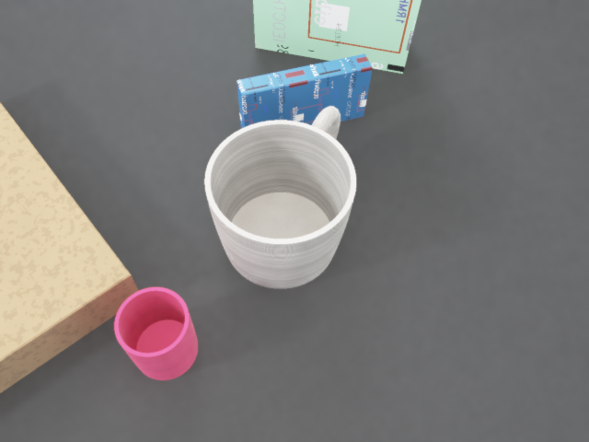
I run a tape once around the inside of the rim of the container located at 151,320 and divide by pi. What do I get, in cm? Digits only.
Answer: 3.4
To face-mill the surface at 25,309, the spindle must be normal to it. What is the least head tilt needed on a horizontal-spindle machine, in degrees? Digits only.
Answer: 90
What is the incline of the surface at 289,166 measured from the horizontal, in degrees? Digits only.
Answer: 85
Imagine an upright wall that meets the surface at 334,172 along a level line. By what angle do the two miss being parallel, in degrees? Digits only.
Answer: 3
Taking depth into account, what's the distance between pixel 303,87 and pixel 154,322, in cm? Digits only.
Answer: 17.7
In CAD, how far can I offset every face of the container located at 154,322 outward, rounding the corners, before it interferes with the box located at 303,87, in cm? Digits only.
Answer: 13.7
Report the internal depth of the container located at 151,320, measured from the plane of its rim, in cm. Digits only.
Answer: 4.0
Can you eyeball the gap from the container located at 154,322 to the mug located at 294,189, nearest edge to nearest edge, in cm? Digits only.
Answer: 3.9
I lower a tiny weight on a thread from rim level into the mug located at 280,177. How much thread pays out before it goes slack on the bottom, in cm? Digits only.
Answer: 6.3
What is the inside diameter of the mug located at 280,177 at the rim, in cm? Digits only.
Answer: 7.7
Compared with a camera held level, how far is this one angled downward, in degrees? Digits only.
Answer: 59
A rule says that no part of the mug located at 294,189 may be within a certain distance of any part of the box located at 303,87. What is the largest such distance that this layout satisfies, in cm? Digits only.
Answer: 2.3
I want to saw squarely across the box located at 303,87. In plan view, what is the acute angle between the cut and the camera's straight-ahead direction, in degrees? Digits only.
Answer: 17
